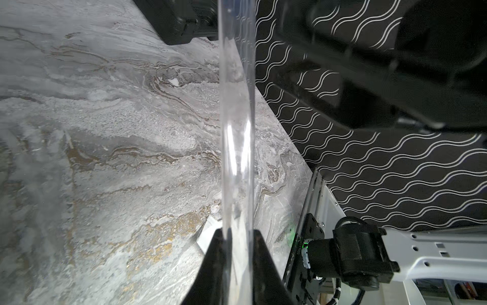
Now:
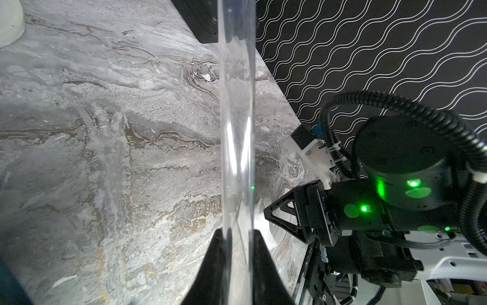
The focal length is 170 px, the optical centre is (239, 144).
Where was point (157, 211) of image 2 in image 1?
[109, 243]
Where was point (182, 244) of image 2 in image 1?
[141, 277]
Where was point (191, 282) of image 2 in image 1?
out of view
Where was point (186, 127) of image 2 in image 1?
[148, 141]
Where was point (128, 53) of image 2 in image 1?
[74, 59]
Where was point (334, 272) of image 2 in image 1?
[316, 277]
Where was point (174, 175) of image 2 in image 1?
[132, 198]
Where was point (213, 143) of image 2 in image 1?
[182, 155]
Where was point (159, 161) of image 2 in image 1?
[113, 183]
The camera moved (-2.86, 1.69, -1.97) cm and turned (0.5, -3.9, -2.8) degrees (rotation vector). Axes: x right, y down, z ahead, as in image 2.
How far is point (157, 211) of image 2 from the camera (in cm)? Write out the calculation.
Same point in image 1: (109, 243)
Lens distortion: small, but non-square pixels can throw off triangulation
Depth ≈ 20.6 cm
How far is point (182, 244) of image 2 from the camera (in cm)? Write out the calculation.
Same point in image 1: (141, 277)
Lens distortion: small, but non-square pixels can throw off triangulation
Depth ≈ 21.0 cm
